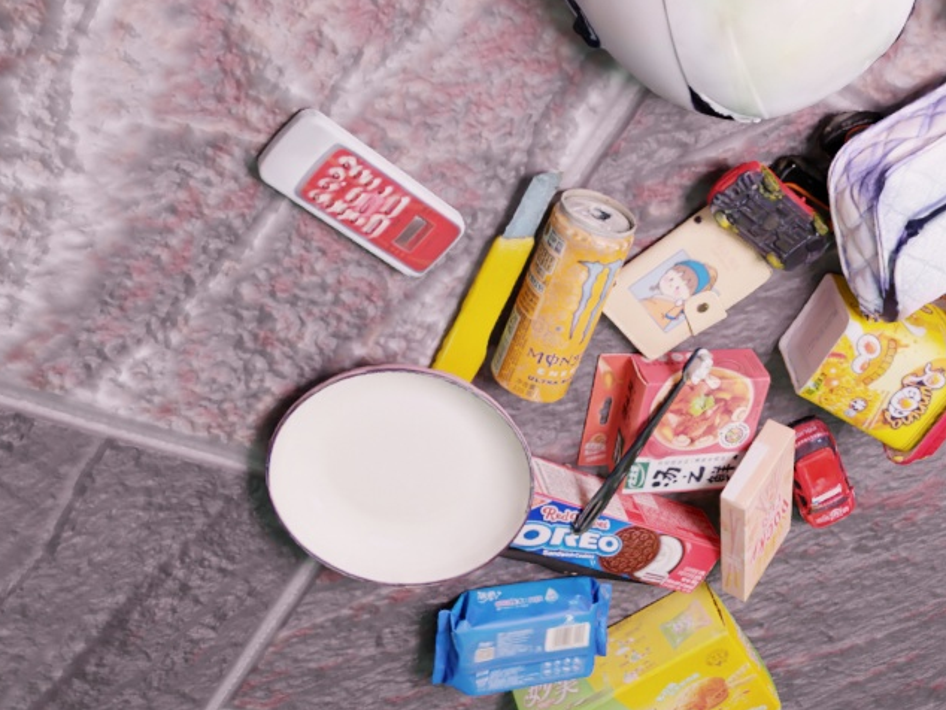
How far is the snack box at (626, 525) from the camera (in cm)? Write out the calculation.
Opposite edges: (531, 507), (717, 562)
Physical size across the view ≈ 15.7 cm
Size in the image = √((717 − 531)² + (562 − 507)²) = 194 px
Focal length ≈ 1370 px
Distance = focal length × physical size / size in the image = 1370 × 15.7 / 194 = 110.9 cm
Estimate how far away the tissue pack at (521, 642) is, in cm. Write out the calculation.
Opposite edges: (435, 646), (607, 624)
Physical size across the view ≈ 14.9 cm
Size in the image = √((607 − 435)² + (646 − 624)²) = 173 px
Distance = focal length × physical size / size in the image = 1370 × 14.9 / 173 = 118.0 cm
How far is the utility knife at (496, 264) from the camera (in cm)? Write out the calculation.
Opposite edges: (552, 172), (451, 374)
Physical size across the view ≈ 15.7 cm
Size in the image = √((552 − 451)² + (374 − 172)²) = 226 px
Distance = focal length × physical size / size in the image = 1370 × 15.7 / 226 = 95.2 cm
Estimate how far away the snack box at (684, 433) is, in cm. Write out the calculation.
Opposite edges: (583, 423), (760, 423)
Physical size across the view ≈ 13.8 cm
Size in the image = 760 − 583 = 177 px
Distance = focal length × physical size / size in the image = 1370 × 13.8 / 177 = 106.8 cm
